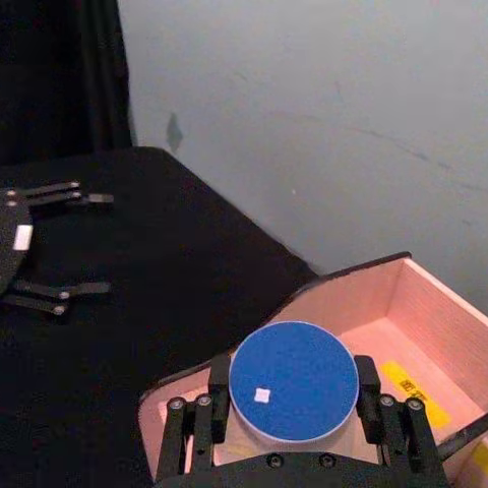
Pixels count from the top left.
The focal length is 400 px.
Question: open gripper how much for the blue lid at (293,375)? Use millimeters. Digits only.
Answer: 45

